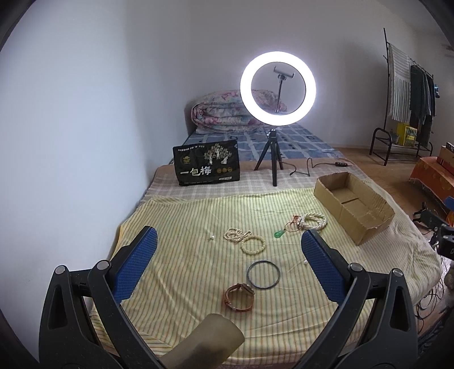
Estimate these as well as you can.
Question: Using the wrist camera's axes, express the position of the brown leather watch at pixel <239, 297> relative to the yellow striped cloth at pixel <184, 227> as left/right, up/down and forward/back distances.
Answer: Right: 13.6 cm, then down: 9.8 cm, then back: 16.5 cm

Question: In the picture, does the path from the brown leather watch to the black snack bag at pixel <206, 166> go down or up?
Answer: Up

Question: If the brown leather watch stays put, does the black snack bag at pixel <206, 166> need a nudge closer to the camera or farther from the camera to meet it?
Answer: Closer

